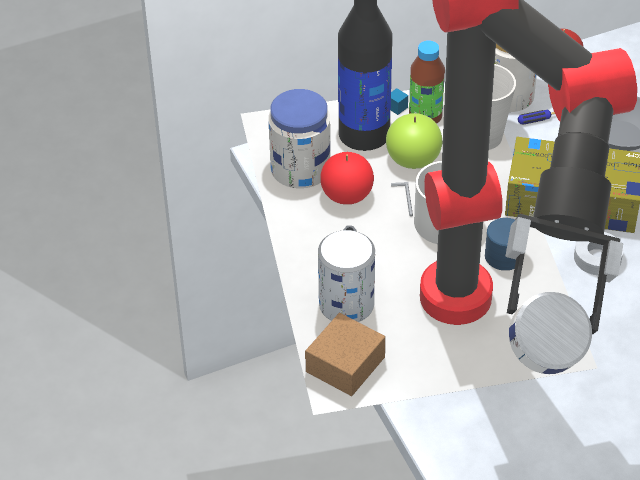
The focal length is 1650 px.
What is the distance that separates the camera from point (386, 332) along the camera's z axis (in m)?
2.170

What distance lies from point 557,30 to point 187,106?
106.7 cm

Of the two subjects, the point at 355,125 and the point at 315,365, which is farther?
the point at 355,125

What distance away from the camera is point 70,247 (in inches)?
140.01

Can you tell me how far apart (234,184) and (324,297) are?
33.30 inches

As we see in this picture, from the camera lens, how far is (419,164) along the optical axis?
2.345 meters

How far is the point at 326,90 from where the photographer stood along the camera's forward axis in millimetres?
2904

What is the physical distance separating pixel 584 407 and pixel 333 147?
1.877ft

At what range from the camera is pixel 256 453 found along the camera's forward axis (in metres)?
3.179

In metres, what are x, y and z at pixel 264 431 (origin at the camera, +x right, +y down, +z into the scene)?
(-0.108, 0.373, 3.215)

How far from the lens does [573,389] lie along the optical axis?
2.102 m

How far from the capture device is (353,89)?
91.50 inches

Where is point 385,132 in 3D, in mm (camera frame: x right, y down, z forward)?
(95, -156, 2400)

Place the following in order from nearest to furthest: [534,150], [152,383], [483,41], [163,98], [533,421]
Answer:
1. [483,41]
2. [533,421]
3. [534,150]
4. [163,98]
5. [152,383]

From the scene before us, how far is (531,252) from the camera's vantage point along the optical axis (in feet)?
7.429

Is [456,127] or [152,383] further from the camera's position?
[152,383]

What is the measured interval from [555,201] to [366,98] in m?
0.592
